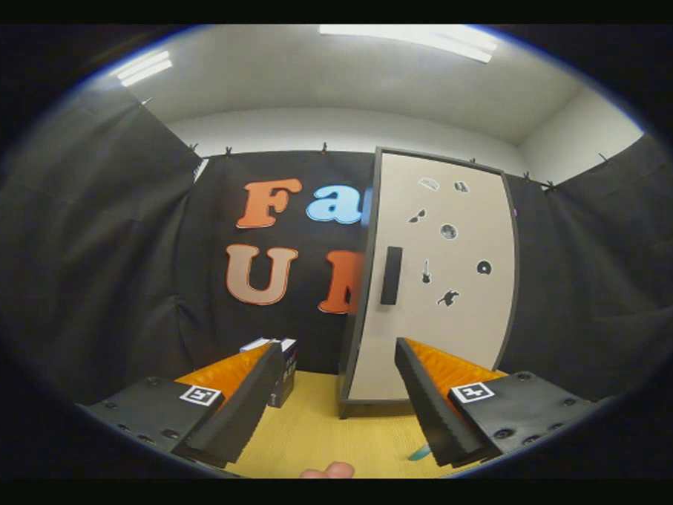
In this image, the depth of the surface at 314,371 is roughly 89.8 centimetres.
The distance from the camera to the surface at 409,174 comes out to 57.3 centimetres.
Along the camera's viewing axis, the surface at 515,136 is 194.6 centimetres out.
